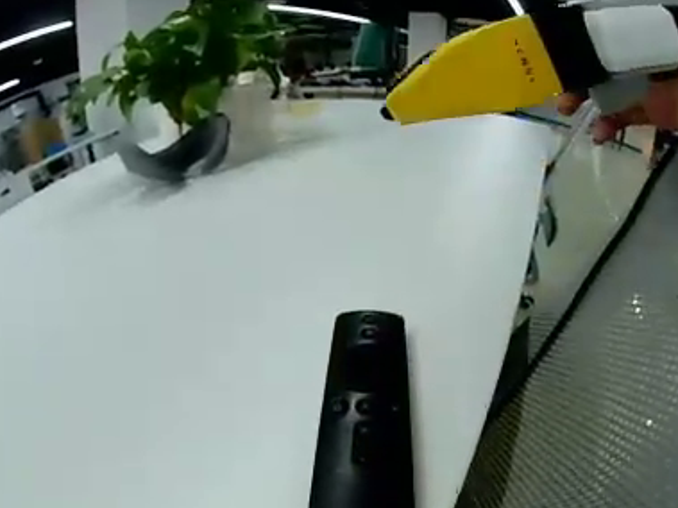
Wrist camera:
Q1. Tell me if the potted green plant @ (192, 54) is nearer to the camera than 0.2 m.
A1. no

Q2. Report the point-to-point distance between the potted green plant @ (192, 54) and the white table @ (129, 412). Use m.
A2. 0.514 m

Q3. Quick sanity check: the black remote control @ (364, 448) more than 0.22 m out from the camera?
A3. no

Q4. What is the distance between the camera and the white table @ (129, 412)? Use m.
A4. 0.160 m

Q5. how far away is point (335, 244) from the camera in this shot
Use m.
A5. 0.299 m

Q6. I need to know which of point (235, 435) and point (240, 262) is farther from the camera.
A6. point (240, 262)

